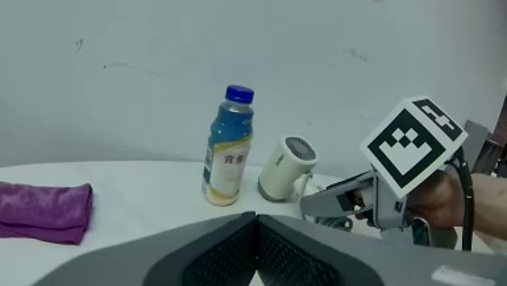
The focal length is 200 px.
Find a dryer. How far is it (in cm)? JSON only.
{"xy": [286, 168], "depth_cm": 32.3}
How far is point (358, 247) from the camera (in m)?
0.07
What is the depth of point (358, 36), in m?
0.44
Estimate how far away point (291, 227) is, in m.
0.09
